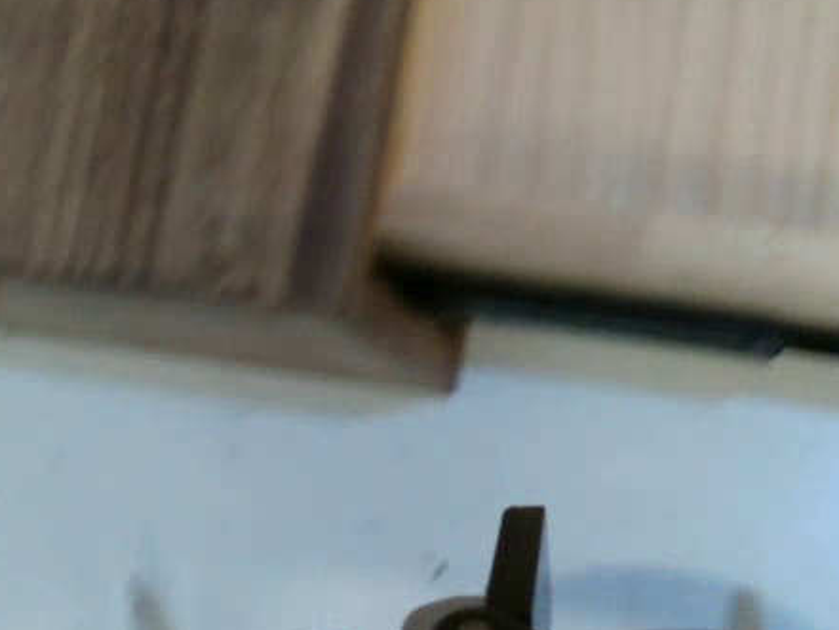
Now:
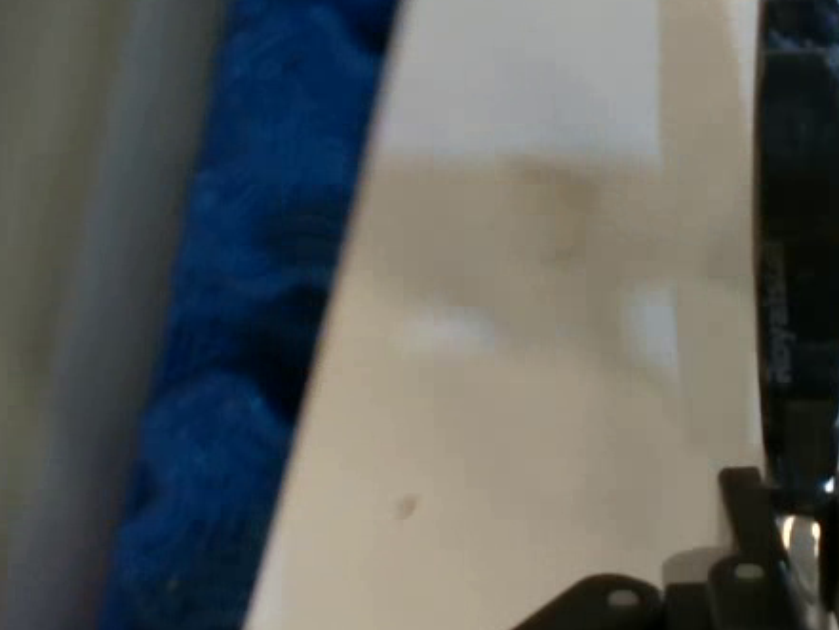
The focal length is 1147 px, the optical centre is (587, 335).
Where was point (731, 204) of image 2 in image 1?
out of view
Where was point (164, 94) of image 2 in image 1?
out of view
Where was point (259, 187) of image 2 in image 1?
out of view
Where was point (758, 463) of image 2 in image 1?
out of view
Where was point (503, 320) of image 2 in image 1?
out of view
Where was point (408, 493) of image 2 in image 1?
out of view
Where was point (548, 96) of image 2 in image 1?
out of view
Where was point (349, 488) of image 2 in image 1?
out of view
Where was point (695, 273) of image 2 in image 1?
out of view
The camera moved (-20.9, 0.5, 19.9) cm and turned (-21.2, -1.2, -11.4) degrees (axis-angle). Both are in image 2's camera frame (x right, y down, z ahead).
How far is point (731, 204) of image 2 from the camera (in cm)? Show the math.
In image 1: out of view, so can't triangulate
Depth by eye ≈ 22.6 cm
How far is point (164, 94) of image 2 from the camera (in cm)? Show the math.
In image 1: out of view, so can't triangulate
Depth by eye ≈ 50.3 cm
